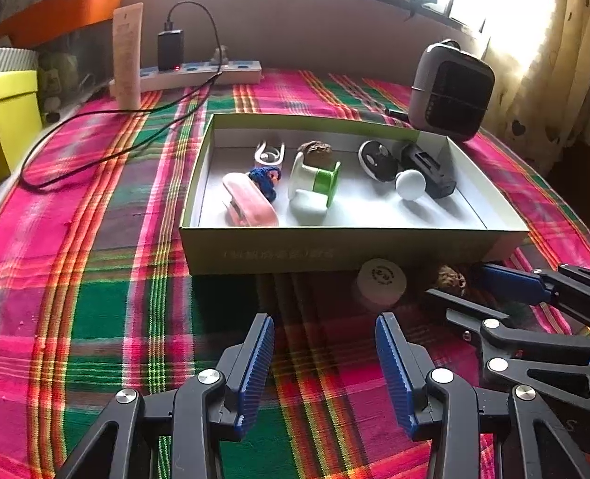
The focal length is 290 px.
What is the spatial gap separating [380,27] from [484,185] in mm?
533

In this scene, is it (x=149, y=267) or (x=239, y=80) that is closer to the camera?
(x=149, y=267)

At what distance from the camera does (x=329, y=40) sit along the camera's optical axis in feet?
1.73

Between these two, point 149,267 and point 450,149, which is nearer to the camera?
point 149,267

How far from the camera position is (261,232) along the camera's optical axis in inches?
5.32

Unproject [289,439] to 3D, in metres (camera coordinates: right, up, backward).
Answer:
(-0.005, -0.085, -0.102)

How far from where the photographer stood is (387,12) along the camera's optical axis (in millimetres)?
488

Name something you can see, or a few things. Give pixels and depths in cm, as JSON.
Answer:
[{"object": "white round cap", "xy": [382, 281], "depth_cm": 14.5}, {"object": "grey heater", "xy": [453, 98], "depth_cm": 30.4}, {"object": "shallow green-rimmed box", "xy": [348, 248], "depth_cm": 15.2}, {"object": "brown walnut", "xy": [452, 279], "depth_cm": 14.2}, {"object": "pink clip", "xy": [250, 206], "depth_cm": 16.2}, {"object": "cream tube", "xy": [127, 56], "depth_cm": 25.4}]

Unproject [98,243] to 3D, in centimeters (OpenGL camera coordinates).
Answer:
(-13.3, -0.2, -16.1)

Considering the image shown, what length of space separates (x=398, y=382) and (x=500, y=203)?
0.20m

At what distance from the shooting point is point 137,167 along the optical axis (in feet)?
0.73

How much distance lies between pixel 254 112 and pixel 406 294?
26.8 cm

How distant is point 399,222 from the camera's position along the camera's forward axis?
20.6 centimetres

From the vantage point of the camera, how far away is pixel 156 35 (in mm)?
443

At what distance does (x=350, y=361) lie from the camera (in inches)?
5.14

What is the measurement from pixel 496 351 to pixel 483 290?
0.10 m

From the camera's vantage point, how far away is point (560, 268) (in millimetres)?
125

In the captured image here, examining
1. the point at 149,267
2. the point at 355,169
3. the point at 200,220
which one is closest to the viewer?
the point at 149,267
